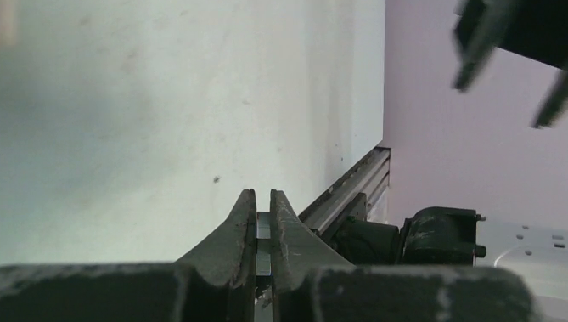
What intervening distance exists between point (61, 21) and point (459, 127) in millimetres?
661

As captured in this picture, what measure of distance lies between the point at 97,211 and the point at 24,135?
0.043 meters

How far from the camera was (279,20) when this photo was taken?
283 millimetres

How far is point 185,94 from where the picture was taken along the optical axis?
0.194 meters

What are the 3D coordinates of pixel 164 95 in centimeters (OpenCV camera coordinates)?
(-6.0, -3.3, 18.0)

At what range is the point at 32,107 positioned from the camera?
0.123 m

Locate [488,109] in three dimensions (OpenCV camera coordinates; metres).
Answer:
(0.348, -0.089, 0.632)

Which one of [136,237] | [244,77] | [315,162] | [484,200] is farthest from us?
[484,200]

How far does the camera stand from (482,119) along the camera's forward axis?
2.103ft

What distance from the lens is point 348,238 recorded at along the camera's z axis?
435mm

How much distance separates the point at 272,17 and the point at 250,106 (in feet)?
0.246

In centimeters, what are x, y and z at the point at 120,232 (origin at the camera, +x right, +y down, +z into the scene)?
(-7.5, 3.2, 16.3)

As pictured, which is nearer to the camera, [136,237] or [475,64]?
[475,64]

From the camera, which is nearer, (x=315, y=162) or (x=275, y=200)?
(x=275, y=200)

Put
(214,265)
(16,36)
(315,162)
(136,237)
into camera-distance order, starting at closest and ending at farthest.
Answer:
(214,265), (16,36), (136,237), (315,162)

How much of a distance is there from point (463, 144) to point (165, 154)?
61.5 cm

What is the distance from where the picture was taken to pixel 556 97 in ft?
0.386

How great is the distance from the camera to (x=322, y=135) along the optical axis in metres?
0.386

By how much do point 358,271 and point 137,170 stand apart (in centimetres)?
15.4

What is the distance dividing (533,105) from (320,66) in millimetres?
437

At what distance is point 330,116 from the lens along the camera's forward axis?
16.03 inches

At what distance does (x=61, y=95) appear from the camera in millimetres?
133

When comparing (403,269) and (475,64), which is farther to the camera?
(475,64)
